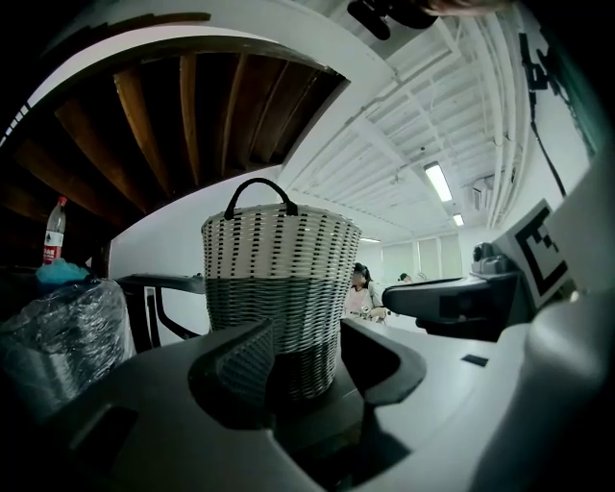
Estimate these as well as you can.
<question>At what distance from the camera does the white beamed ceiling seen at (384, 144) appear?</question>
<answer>1.246 meters</answer>
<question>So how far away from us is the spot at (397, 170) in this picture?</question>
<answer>1.620 meters</answer>
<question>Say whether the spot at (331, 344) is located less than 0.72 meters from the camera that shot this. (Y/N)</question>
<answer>Y</answer>
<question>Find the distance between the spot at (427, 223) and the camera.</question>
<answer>3.758 meters</answer>
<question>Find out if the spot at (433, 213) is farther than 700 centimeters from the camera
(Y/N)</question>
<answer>N</answer>
